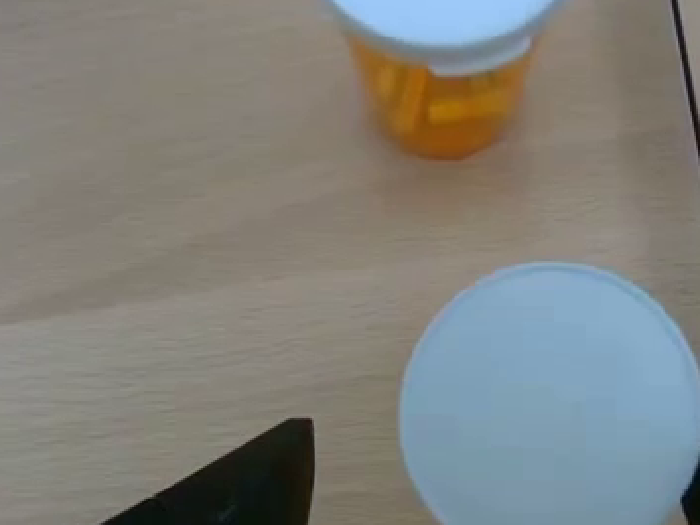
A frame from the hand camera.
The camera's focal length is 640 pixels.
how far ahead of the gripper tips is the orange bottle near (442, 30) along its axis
0.008 metres
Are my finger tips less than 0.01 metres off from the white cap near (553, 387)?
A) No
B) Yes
A) No
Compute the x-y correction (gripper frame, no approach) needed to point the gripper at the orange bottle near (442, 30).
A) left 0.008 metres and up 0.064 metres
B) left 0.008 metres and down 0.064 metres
A) left 0.008 metres and up 0.064 metres
